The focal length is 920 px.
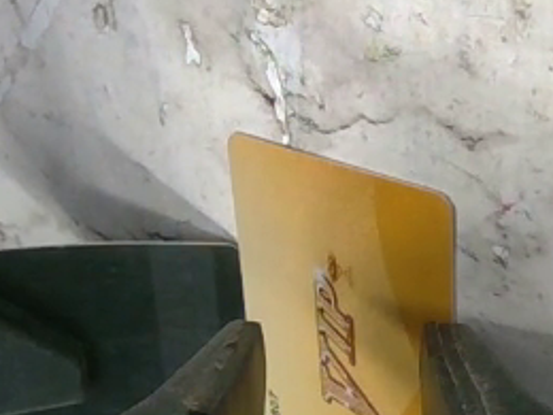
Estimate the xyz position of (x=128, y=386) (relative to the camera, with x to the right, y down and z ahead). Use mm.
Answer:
(-31, 39, 205)

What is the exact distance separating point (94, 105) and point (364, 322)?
8.6 cm

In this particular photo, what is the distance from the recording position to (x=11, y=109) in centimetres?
24.7

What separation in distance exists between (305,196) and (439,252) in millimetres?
31

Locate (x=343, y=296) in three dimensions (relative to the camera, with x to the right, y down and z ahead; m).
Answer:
(0.013, 0.016, 0.167)

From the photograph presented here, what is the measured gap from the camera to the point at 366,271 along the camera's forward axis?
0.160 metres

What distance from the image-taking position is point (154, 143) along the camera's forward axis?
200 mm

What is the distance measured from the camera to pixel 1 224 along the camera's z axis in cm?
27.7

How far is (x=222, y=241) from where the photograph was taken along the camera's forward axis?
7.56 inches

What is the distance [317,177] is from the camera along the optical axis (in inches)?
6.39

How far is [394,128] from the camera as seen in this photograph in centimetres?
14.4

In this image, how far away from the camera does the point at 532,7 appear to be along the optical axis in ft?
0.388

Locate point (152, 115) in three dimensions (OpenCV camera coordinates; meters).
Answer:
(-0.025, -0.019, 0.197)

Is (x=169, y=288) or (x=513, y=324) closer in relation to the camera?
(x=513, y=324)

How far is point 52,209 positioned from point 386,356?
11.7cm

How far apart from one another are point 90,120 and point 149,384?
62 mm

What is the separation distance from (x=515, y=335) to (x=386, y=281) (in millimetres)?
27

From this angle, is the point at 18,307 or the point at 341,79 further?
the point at 18,307

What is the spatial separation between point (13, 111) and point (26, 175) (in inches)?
0.69

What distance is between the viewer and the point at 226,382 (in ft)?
0.377

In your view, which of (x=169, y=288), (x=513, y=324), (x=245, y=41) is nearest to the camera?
(x=513, y=324)

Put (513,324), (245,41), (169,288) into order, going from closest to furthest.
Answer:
(513,324) < (245,41) < (169,288)
